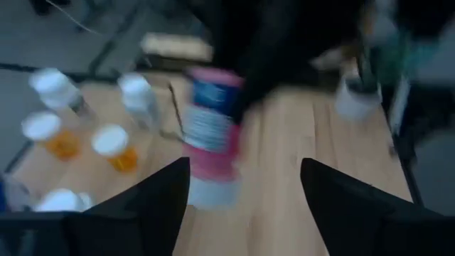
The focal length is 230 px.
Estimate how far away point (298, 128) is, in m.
0.587
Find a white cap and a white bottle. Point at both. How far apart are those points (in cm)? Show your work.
White cap: at (41, 124), depth ≈ 32.0 cm
White bottle: at (138, 93), depth ≈ 34.4 cm
Difference in the image plane ≈ 13.6 cm
Depth difference = 34.4 − 32.0 = 2.4 cm
Straight-line distance = √(difference in the image plane² + depth difference²) = √(13.6² + 2.4²) = 13.8 cm
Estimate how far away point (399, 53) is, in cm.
46.5
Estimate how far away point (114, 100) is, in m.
0.438
